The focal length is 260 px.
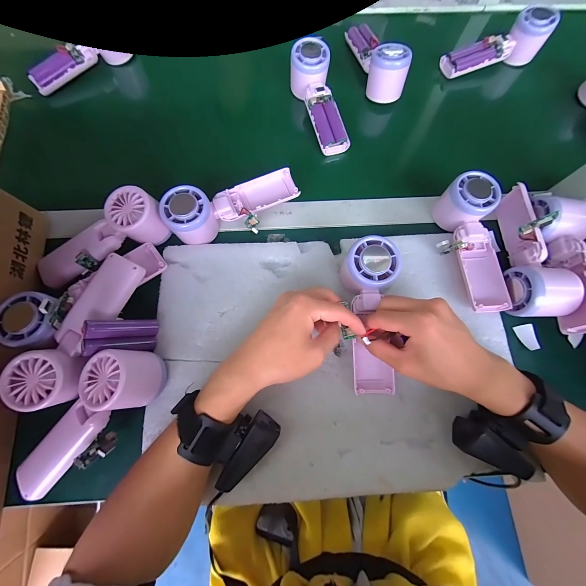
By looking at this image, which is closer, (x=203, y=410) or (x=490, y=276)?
(x=203, y=410)

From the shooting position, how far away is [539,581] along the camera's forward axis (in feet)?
2.521

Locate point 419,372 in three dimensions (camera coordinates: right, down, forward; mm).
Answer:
(116, 73, 242)

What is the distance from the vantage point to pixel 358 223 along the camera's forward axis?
35.8cm

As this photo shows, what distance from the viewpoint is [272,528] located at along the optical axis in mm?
369

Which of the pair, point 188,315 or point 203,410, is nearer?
point 203,410

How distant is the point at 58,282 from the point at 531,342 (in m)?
0.574

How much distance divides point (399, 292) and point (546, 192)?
260mm

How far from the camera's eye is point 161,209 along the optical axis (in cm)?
30.0

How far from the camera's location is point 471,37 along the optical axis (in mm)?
524

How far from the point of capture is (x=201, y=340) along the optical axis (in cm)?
30.0

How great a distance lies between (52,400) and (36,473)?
3.11 inches

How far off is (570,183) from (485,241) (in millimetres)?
144

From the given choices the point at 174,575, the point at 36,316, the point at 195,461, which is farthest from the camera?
the point at 174,575

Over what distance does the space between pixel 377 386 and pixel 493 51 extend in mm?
552

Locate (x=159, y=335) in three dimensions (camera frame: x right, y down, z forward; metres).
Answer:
(-0.154, 0.049, 0.302)

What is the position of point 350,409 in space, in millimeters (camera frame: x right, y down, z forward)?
(62, 125, 283)

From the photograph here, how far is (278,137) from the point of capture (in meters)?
0.817

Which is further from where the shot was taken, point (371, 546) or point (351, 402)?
point (371, 546)

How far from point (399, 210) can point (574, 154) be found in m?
0.278

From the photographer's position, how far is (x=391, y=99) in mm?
406

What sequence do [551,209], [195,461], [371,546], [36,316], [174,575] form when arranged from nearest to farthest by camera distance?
[195,461], [36,316], [551,209], [371,546], [174,575]

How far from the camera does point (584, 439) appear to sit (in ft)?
0.754
